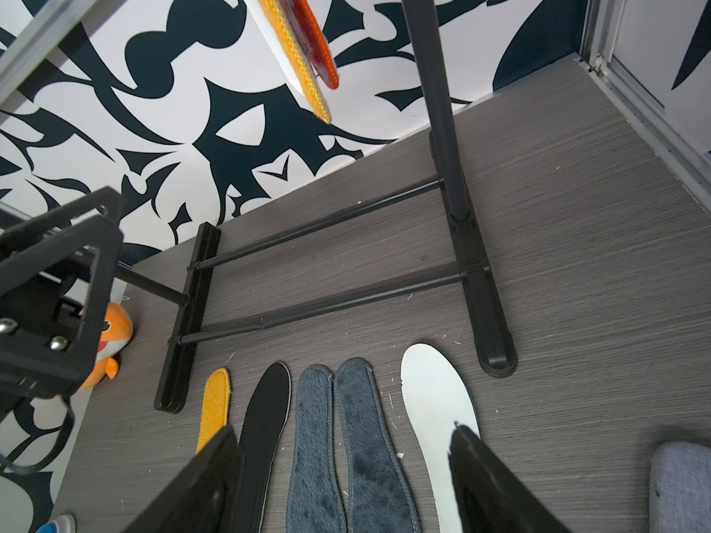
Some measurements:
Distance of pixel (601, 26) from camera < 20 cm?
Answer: no
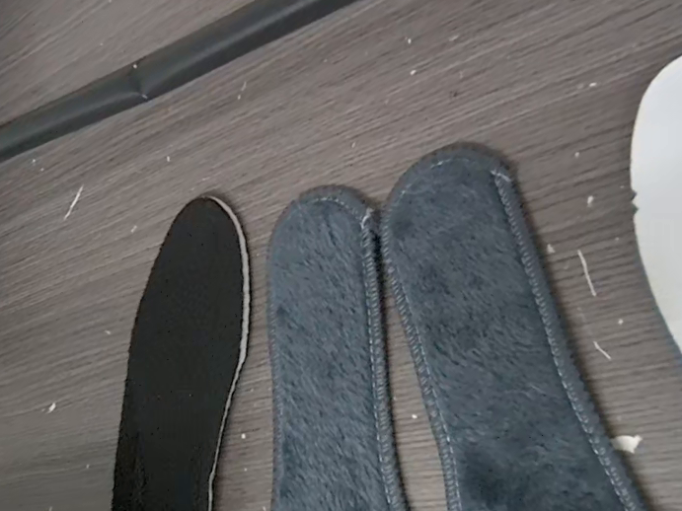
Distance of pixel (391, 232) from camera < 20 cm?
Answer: no
